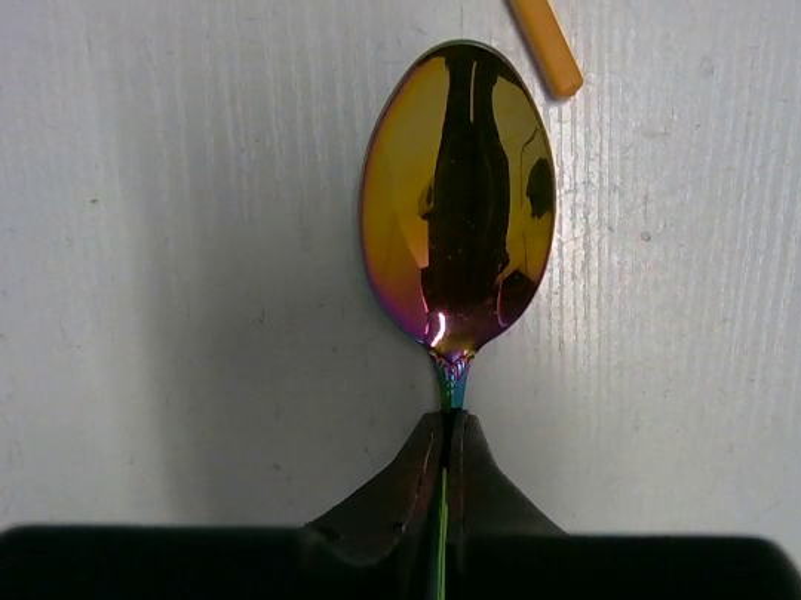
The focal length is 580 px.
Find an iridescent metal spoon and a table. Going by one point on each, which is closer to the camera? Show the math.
Iridescent metal spoon: pixel (457, 194), depth ~ 12.1 cm
Table: pixel (772, 297), depth ~ 14.6 cm
Depths: 12.1 < 14.6
Closer: iridescent metal spoon
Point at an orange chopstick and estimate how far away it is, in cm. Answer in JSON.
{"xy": [545, 49], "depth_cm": 12.8}
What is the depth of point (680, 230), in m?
0.141
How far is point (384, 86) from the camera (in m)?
0.129
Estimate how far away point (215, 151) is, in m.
0.129
